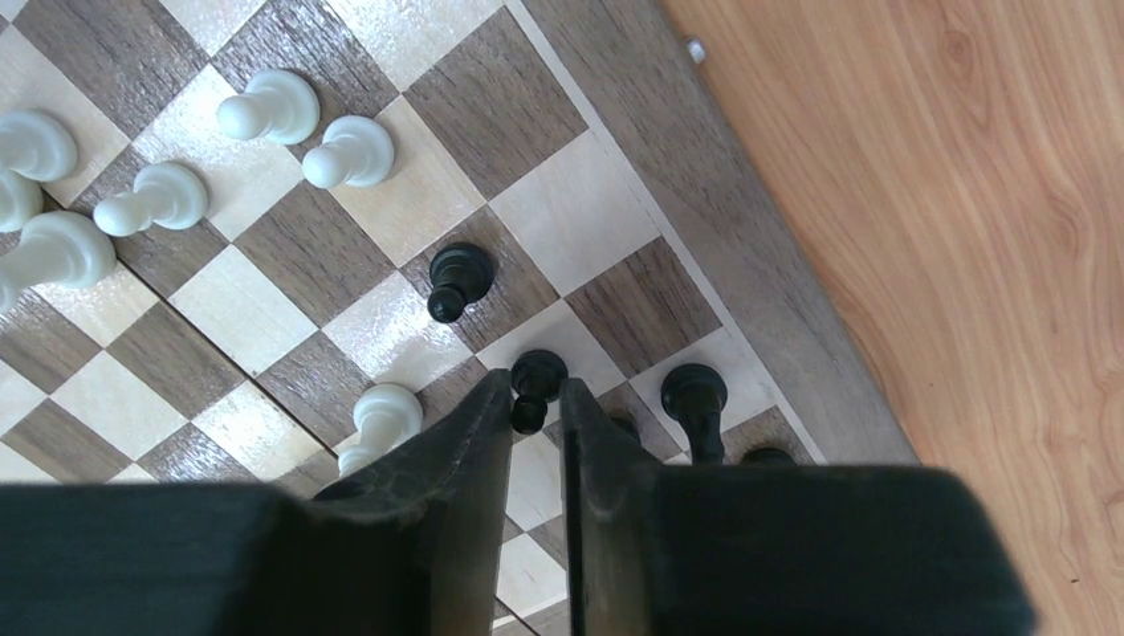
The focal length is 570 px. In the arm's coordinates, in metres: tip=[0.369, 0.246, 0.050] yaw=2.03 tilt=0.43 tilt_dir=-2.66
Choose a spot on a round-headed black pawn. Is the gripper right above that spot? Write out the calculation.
Round-headed black pawn: at (537, 374)
Going straight down, the gripper lands at: (533, 383)
Gap right in the picture ~ 0.001 m
Gap up in the picture ~ 0.002 m
Picture right, in the arm's axes = (cos(yaw), sin(yaw)) = (cos(2.03), sin(2.03)) = (-0.443, 0.896)
Picture up, in the arm's axes = (-sin(yaw), cos(yaw)) = (-0.896, -0.443)
Move = gap right * picture right + gap up * picture up = 0.001 * (-0.443, 0.896) + 0.002 * (-0.896, -0.443) = (-0.002, 0.000) m
Goal = tip + move = (0.369, 0.246) + (-0.002, 0.000) = (0.367, 0.246) m
Distance to move = sqrt((-0.002)**2 + 0.000**2) = 0.002 m
Lined up (within 0.02 m)? 0.002 < 0.02, so yes
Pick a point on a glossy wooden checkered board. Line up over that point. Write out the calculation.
Glossy wooden checkered board: at (736, 252)
Going straight down, the gripper lands at: (533, 383)
Gap right in the picture ~ 0.051 m
Gap up in the picture ~ 0.033 m
Picture right, in the arm's axes = (cos(yaw), sin(yaw)) = (cos(2.03), sin(2.03)) = (-0.443, 0.896)
Picture up, in the arm's axes = (-sin(yaw), cos(yaw)) = (-0.896, -0.443)
Move = gap right * picture right + gap up * picture up = 0.051 * (-0.443, 0.896) + 0.033 * (-0.896, -0.443) = (-0.052, 0.031) m
Goal = tip + move = (0.369, 0.246) + (-0.052, 0.031) = (0.317, 0.277) m
Distance to move = sqrt((-0.052)**2 + 0.031**2) = 0.061 m
Lined up before the move (within 0.02 m)? 0.061 >= 0.02, so no
